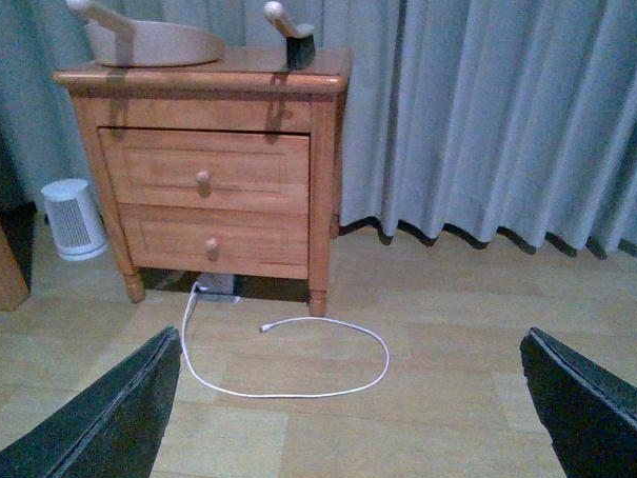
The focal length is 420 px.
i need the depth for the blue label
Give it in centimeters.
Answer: not found
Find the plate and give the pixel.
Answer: no plate in this image
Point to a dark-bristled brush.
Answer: x=298, y=44
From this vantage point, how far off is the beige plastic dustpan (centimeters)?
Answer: about 67.9 cm
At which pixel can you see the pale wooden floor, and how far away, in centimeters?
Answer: x=451, y=338, 90.3 cm
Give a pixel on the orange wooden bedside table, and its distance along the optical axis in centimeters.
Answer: x=203, y=218, 80.5 cm
